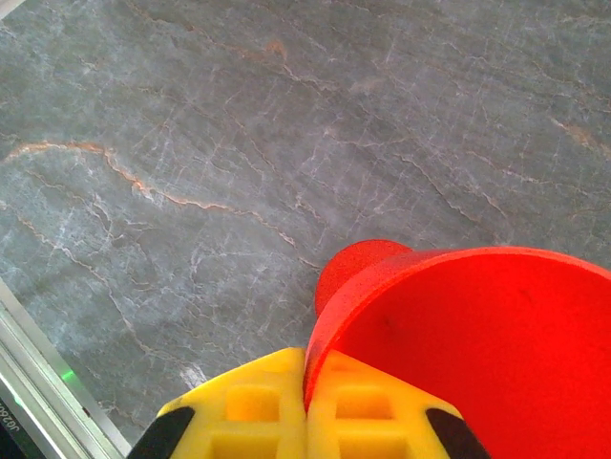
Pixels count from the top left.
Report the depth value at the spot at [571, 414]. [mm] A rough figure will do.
107
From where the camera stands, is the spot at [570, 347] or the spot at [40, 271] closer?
spot at [570, 347]
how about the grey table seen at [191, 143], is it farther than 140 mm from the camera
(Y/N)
Y
